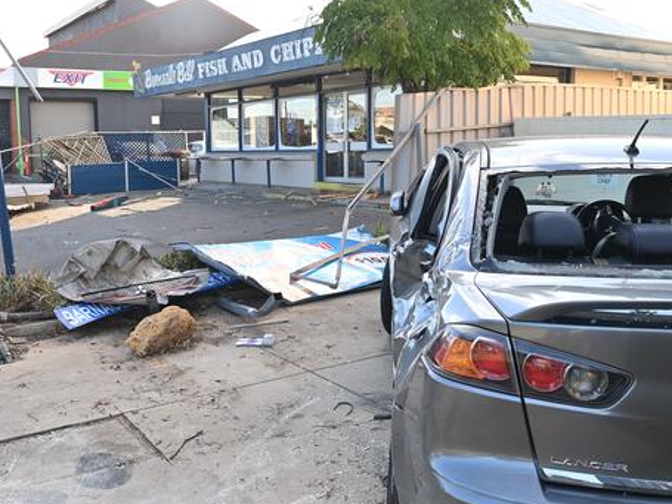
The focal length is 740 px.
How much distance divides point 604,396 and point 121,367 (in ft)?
13.9

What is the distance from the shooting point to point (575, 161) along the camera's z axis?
10.6ft

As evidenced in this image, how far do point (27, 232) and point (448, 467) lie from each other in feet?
42.5

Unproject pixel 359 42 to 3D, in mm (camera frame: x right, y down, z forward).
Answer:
(315, -2835, 10057)

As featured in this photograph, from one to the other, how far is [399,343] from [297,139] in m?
16.2

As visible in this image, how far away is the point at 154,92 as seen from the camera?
72.6 ft

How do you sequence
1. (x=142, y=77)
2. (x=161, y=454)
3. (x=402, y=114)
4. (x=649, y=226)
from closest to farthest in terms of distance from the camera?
(x=649, y=226)
(x=161, y=454)
(x=402, y=114)
(x=142, y=77)

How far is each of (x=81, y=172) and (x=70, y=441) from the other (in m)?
17.8

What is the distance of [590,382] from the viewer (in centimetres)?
216

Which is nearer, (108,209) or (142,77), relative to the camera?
(108,209)

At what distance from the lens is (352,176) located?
1747cm

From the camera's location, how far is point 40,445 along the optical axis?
427cm

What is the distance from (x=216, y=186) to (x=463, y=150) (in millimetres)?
18063

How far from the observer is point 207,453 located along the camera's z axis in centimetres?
416

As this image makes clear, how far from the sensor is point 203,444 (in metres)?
4.27

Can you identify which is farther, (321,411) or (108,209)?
(108,209)

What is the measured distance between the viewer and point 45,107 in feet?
114

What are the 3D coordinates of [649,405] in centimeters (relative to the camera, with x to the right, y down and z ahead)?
(87, 43, 213)

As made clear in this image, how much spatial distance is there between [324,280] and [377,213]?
17.4 feet

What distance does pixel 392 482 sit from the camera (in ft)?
9.25

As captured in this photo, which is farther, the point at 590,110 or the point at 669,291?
the point at 590,110

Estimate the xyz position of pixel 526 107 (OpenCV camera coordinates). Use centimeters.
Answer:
(313, -239, 1246)

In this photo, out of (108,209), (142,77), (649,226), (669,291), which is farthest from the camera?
(142,77)
